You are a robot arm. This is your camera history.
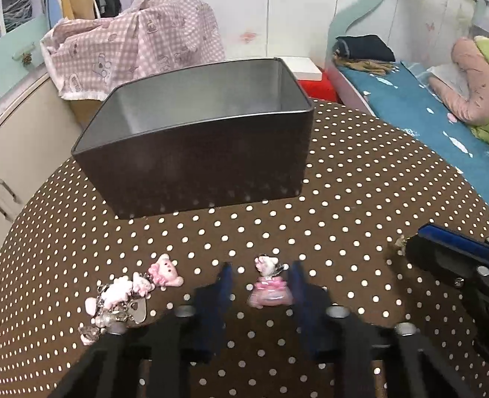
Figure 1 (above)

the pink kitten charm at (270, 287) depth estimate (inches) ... 5
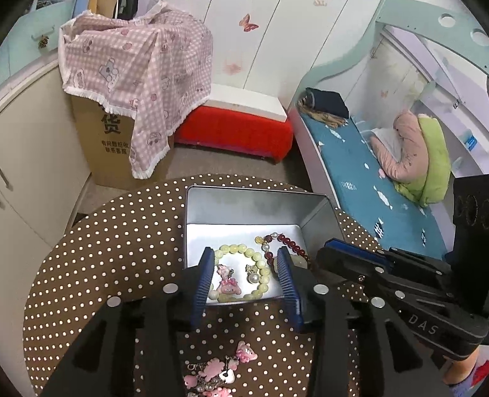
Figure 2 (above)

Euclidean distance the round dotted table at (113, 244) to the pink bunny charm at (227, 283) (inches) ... 5
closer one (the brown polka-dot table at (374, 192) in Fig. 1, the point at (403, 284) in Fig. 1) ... point at (403, 284) in Fig. 1
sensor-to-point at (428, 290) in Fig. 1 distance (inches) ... 4
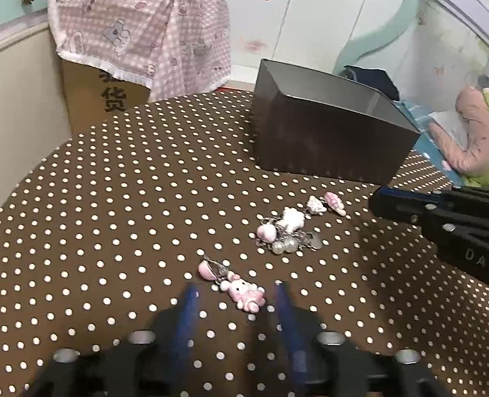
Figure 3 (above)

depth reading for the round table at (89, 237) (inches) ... 6
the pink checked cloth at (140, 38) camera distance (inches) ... 24
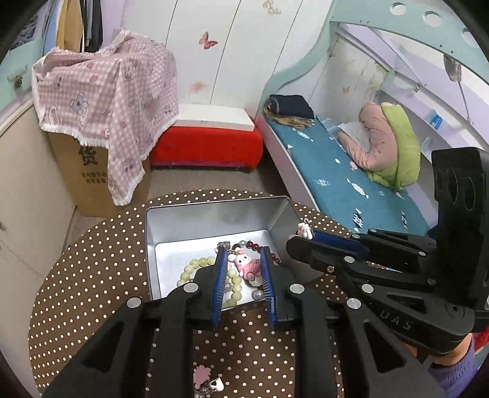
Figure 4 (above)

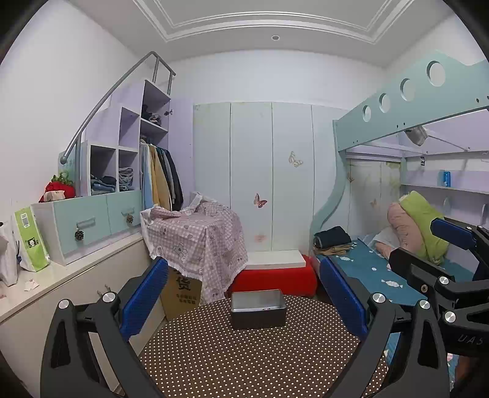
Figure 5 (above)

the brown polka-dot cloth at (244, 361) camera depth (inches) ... 12
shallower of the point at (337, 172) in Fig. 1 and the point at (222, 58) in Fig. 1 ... point at (337, 172) in Fig. 1
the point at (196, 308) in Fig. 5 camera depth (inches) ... 20
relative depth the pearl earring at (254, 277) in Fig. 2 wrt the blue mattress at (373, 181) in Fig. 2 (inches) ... -30
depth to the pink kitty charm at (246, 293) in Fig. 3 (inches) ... 5
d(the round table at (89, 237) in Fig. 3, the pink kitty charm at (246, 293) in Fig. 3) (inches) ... 4
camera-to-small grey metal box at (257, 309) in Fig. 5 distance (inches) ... 17
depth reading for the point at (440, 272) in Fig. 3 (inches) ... 7
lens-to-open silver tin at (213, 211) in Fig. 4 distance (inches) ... 7
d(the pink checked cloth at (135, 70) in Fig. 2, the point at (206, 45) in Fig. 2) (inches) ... 24
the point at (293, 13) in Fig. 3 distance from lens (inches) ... 46
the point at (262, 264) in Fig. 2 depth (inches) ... 8
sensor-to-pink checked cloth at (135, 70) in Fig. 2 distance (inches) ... 18
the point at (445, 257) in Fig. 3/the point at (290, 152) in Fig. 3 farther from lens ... point at (290, 152) in Fig. 3
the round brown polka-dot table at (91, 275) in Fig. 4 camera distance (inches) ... 6
